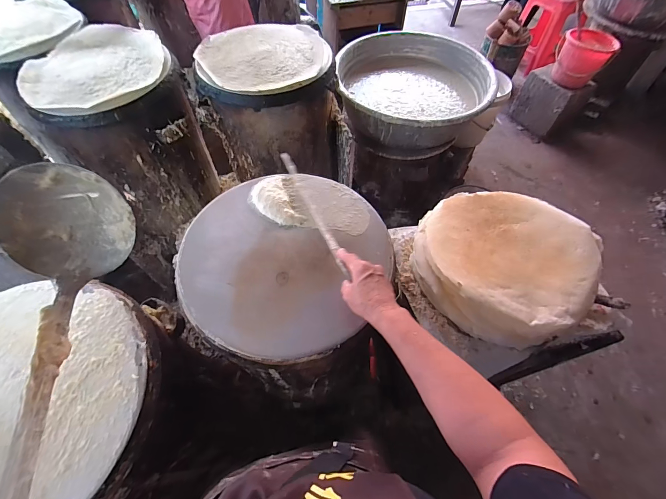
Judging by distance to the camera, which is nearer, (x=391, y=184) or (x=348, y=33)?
(x=391, y=184)

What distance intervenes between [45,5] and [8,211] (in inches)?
53.01

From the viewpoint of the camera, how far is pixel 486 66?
120.1 centimetres

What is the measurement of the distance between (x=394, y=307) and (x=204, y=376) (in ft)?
1.661

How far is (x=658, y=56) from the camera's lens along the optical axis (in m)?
1.807

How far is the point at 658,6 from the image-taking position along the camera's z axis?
1.550 m

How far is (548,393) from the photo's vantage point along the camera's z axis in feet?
4.233

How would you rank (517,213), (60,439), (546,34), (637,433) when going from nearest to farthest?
(60,439) < (517,213) < (637,433) < (546,34)

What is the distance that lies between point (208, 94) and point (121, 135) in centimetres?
25.0

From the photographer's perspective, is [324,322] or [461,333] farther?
[461,333]

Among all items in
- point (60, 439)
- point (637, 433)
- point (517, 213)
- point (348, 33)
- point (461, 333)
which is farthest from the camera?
point (348, 33)

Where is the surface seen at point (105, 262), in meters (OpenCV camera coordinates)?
(-0.194, 0.011, 0.281)

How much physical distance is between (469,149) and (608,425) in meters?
1.255

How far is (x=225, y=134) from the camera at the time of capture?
981 mm

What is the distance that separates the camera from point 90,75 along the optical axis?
0.866 meters

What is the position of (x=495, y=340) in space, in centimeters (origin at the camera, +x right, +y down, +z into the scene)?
(33.9, 18.9, 68.4)

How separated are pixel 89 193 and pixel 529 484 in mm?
431

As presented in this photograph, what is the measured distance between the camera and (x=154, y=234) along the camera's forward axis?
1200 millimetres

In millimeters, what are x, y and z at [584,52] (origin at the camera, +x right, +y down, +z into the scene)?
(1298, -1017, 1692)

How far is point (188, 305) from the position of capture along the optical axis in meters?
0.534

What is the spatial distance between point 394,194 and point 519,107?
4.223ft

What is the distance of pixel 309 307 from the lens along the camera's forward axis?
53.3cm

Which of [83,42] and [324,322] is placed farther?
[83,42]
